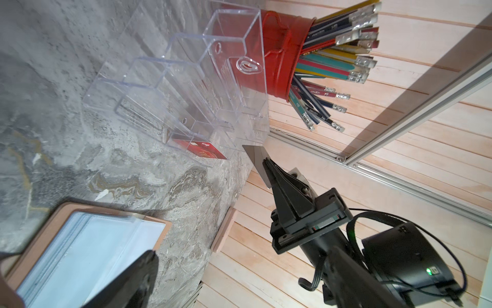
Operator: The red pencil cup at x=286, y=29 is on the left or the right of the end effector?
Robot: right
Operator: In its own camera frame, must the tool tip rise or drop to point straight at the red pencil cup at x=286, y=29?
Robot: up
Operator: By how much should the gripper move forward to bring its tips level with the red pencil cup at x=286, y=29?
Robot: 16.6 centimetres
